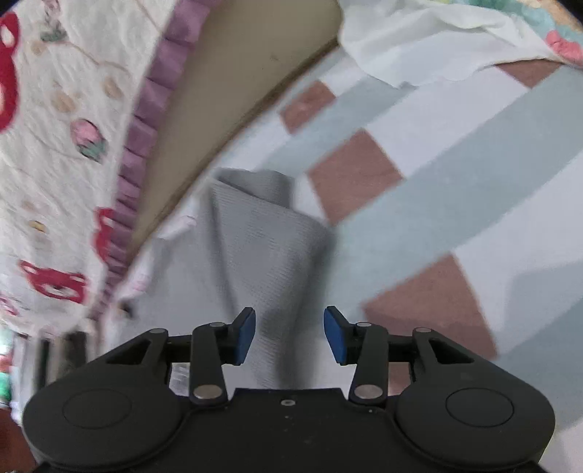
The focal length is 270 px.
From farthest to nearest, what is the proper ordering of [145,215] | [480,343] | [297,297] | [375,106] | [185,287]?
[145,215]
[185,287]
[375,106]
[297,297]
[480,343]

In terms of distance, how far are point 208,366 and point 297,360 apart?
127 mm

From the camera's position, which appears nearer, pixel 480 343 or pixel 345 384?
pixel 480 343

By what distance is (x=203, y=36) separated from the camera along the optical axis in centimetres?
23.8

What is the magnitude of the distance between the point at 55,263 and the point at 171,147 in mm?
477

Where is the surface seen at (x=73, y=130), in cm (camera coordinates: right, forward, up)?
(-33.0, 28.8, 18.4)

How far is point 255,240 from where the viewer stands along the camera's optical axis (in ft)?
0.668

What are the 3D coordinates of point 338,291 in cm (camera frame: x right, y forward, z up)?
(3.5, 18.3, -2.9)

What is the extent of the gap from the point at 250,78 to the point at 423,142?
0.264m

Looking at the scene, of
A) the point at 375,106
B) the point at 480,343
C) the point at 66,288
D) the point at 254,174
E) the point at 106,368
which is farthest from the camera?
the point at 66,288

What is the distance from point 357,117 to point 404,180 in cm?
9.0

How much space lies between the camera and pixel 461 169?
143 mm

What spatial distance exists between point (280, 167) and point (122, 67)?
0.838 ft

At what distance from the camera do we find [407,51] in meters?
0.194

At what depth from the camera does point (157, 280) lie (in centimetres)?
39.4

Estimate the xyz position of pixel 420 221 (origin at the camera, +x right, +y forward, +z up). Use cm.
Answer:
(8.4, 15.6, 1.8)

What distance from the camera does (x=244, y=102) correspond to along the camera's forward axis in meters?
0.347

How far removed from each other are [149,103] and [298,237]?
28.8cm

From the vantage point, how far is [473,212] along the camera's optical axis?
132 millimetres

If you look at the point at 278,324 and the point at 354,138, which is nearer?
the point at 278,324

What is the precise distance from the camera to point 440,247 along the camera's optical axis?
0.141m

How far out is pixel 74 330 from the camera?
69.5 cm

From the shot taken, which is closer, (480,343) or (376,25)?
(480,343)
